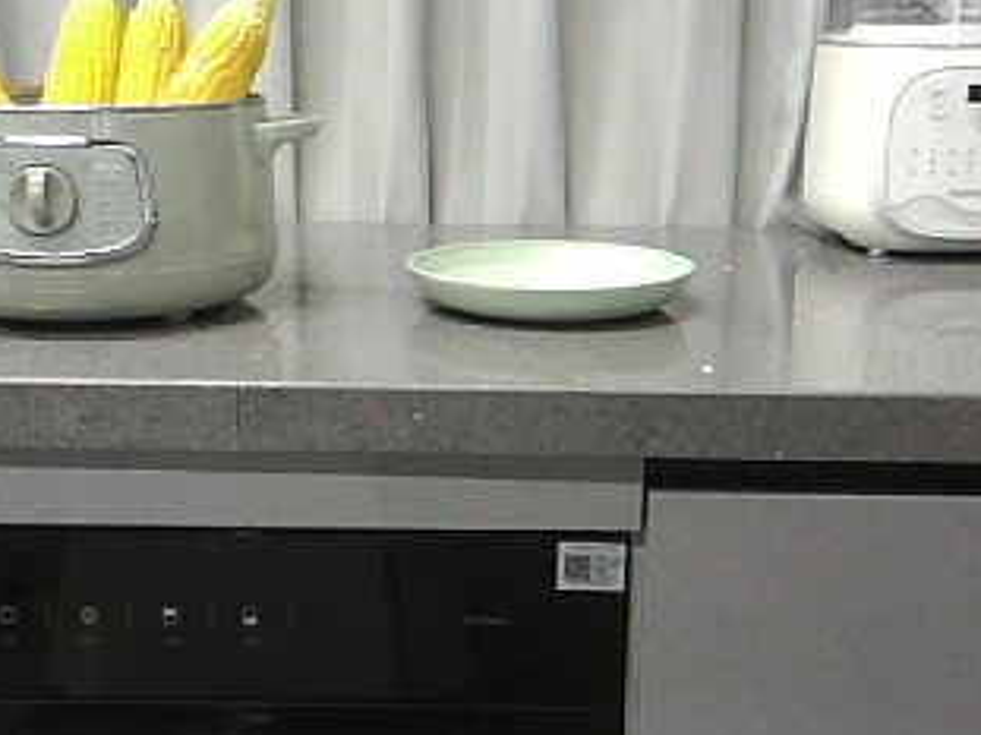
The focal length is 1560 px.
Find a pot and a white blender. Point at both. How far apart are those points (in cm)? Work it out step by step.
Pot: at (36, 212), depth: about 91.2 cm
White blender: at (947, 70), depth: about 120.2 cm
Difference in the image plane: about 63.3 cm
Depth difference = 120.2 - 91.2 = 29.0 cm
Total distance = sqrt(difference in the image plane^2 + depth difference^2) = sqrt(63.3^2 + 29.0^2) = 69.6 cm
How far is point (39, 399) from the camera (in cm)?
85.9
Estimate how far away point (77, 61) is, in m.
1.079
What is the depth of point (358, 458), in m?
0.875
